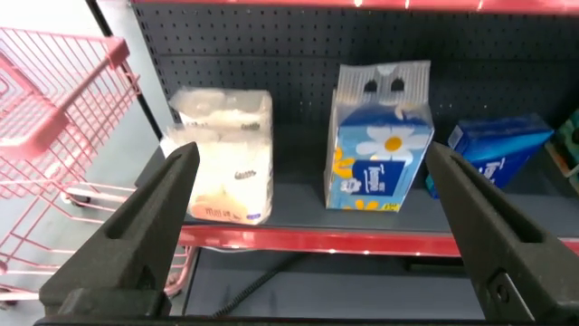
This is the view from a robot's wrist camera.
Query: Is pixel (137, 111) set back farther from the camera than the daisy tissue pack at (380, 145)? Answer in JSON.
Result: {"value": true}
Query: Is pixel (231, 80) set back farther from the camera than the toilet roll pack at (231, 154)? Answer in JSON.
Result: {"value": true}
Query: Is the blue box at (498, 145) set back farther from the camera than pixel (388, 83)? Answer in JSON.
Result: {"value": true}
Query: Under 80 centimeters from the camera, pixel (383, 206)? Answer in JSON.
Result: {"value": true}
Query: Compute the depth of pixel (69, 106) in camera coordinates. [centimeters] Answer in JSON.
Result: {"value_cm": 44.0}
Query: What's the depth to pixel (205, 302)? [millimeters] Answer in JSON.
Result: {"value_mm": 831}
